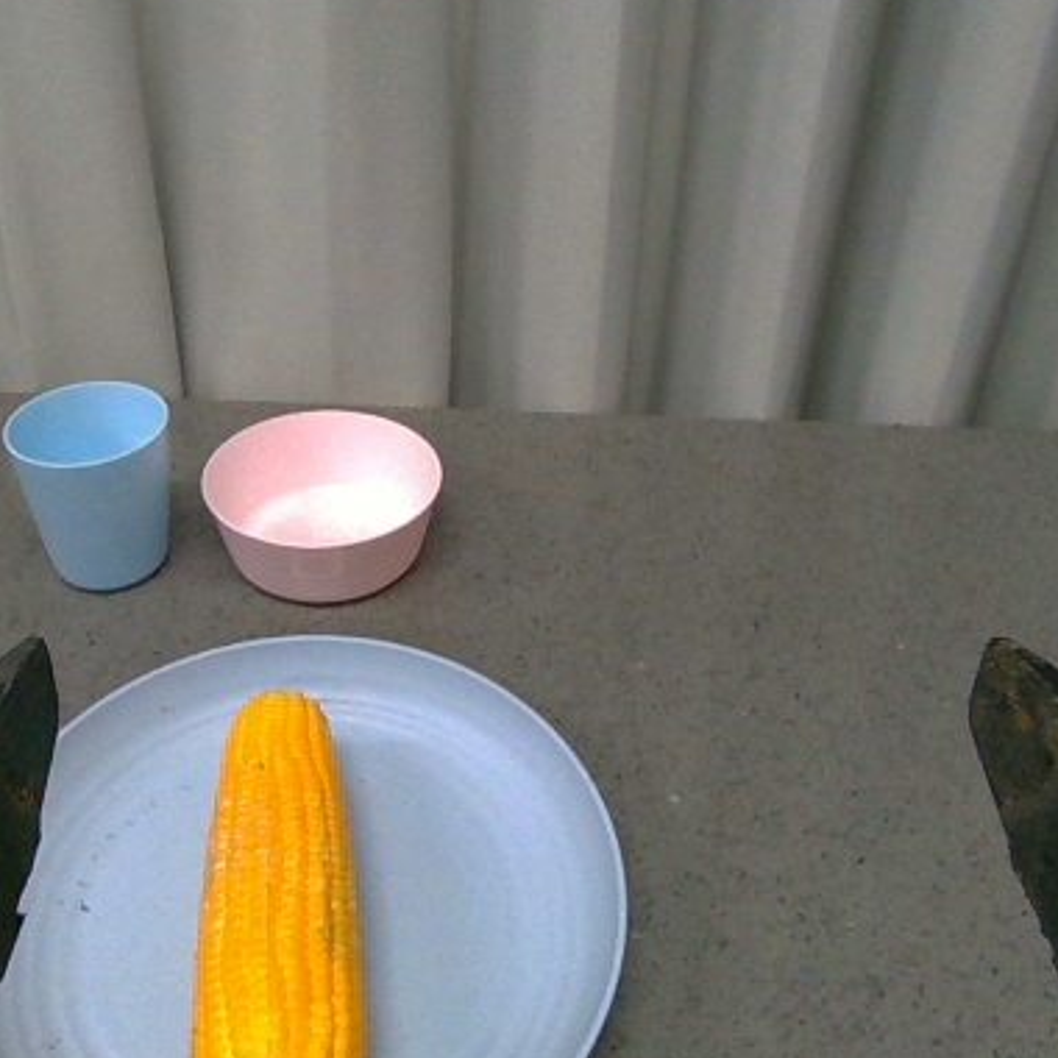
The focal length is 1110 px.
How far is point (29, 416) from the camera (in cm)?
54.4
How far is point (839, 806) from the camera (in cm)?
43.2
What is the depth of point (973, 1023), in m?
0.356
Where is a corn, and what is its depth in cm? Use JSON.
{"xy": [279, 906], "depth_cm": 33.9}
